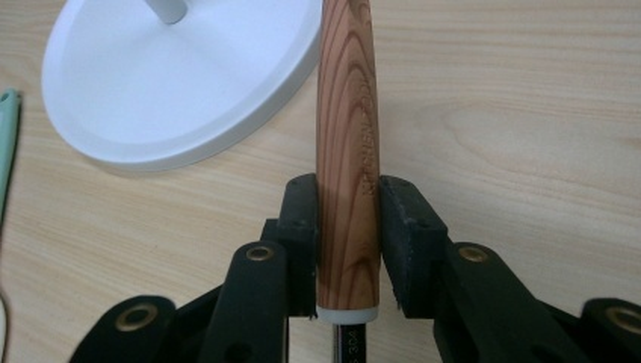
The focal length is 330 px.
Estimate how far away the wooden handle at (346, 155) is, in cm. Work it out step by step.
Actual size ≈ 1.5 cm
Opposite edges: (318, 155), (377, 155)
Size in pixels = 377 - 318 = 59 px
Distance from the camera = focal length × actual size / size in pixels = 330 × 1.5 / 59 = 8.4 cm
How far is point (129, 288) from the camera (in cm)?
16.8
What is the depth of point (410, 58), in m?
0.166
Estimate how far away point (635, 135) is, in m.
0.129
